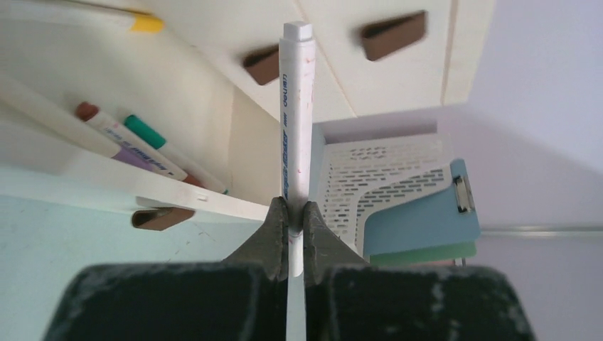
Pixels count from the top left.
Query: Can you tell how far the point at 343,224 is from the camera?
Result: About 58.1 cm.
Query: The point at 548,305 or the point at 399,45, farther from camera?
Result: The point at 548,305.
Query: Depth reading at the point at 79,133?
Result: About 18.1 cm.
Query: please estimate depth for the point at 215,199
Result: About 20.6 cm.
